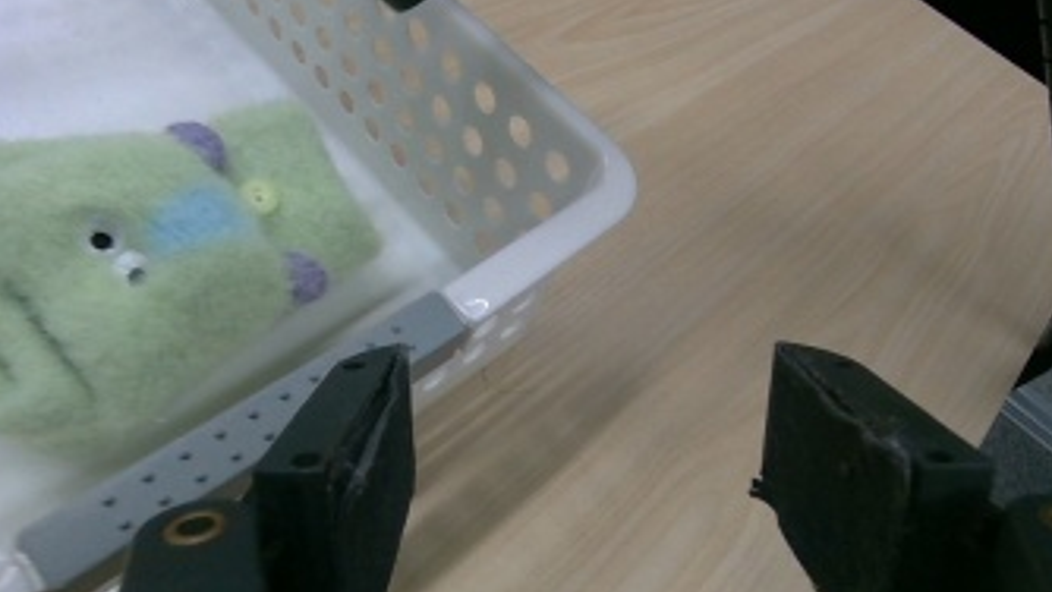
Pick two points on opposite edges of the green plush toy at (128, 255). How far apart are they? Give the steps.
Actual span ≈ 7.1 cm
Endpoints: (43, 139), (212, 370)
Span in pixels = sqrt((212 - 43)^2 + (370 - 139)^2) = 286 px
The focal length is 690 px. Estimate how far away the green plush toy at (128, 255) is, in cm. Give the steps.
Distance from the camera = focal length * actual span / span in pixels = 690 * 7.1 / 286 = 17.1 cm
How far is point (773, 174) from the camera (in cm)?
31.9
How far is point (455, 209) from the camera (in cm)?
22.8
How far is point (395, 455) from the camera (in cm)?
9.0
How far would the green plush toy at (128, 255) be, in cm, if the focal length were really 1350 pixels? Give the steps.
Distance from the camera = focal length * actual span / span in pixels = 1350 * 7.1 / 286 = 33.5 cm
